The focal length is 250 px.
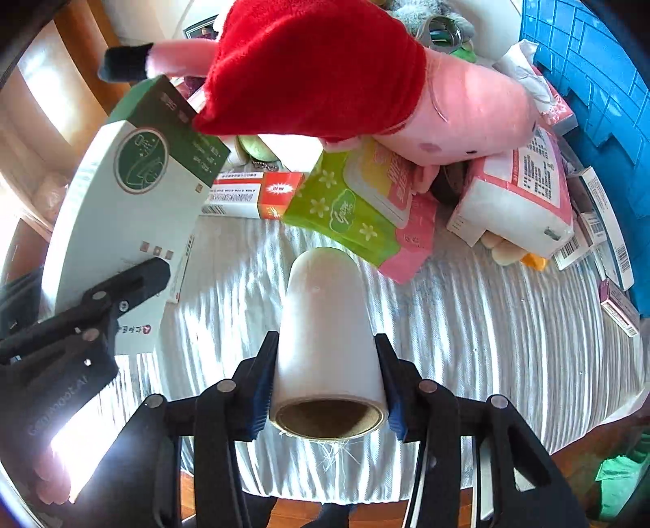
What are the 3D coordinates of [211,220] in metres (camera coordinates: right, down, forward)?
(-0.102, -0.049, 0.205)

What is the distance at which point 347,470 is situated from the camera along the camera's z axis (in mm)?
122

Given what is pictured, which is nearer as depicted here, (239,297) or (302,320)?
(302,320)

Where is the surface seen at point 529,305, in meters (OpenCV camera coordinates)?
(0.153, 0.022, 0.139)

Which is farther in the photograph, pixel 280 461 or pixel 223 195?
pixel 223 195

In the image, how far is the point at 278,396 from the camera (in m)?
0.080

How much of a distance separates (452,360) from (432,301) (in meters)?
0.041

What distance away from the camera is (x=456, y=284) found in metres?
0.154

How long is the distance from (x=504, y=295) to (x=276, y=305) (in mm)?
164

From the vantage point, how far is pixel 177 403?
0.220ft

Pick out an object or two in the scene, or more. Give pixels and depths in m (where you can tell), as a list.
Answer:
- grey striped cloth [466,325]: 0.143 m
- green wipes pack [345,207]
- cardboard core [327,337]: 0.090 m
- red dress [365,89]

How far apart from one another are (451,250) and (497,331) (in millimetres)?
67

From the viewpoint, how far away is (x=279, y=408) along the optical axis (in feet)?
0.259

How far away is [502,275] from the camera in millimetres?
152

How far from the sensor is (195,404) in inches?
2.70

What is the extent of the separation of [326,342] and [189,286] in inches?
5.67

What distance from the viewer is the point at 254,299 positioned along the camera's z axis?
0.555ft

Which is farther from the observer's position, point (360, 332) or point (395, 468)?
point (395, 468)
